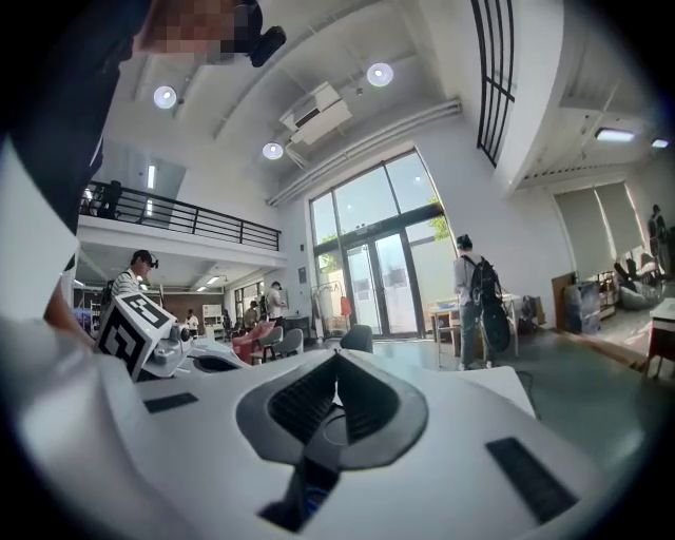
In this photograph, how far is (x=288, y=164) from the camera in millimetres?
4867

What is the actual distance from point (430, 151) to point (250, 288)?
7256 millimetres

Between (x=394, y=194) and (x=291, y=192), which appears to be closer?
(x=394, y=194)

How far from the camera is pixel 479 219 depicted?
240.2 cm

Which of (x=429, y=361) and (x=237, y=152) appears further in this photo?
(x=237, y=152)

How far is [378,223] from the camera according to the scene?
3.707 meters

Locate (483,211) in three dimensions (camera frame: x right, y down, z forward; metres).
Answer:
(2.767, -1.148, 2.353)

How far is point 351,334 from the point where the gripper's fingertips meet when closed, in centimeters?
146.6

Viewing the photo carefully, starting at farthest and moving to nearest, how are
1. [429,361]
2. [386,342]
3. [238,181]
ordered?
[238,181], [386,342], [429,361]

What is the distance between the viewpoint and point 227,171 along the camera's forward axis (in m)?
3.854

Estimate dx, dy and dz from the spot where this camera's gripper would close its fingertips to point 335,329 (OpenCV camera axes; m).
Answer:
(-0.124, 1.546, 4.036)

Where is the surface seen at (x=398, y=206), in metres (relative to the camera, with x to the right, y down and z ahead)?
(1.371, -1.542, 3.520)

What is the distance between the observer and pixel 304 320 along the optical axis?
423.7 cm

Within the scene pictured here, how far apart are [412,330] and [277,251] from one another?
4181 millimetres

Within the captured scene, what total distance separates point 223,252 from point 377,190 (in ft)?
13.644

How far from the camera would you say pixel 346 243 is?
13.537 feet

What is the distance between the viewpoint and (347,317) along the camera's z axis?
3953 mm

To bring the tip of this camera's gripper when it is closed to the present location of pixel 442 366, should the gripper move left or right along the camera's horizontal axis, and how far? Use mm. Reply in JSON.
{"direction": "right", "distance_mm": 1374}

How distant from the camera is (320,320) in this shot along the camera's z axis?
4228 millimetres

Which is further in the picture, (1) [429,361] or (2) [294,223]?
(2) [294,223]

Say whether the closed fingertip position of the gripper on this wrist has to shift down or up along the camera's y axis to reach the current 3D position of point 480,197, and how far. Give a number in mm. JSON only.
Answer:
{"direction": "up", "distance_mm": 1502}

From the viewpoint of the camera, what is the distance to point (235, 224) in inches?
152.18

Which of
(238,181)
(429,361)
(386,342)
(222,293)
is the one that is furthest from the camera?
(222,293)

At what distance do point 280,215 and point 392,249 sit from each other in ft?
13.505

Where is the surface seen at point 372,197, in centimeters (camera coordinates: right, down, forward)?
(84.2, -191.5, 390.7)

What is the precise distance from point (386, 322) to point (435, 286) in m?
1.326

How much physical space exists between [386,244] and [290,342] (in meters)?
2.916
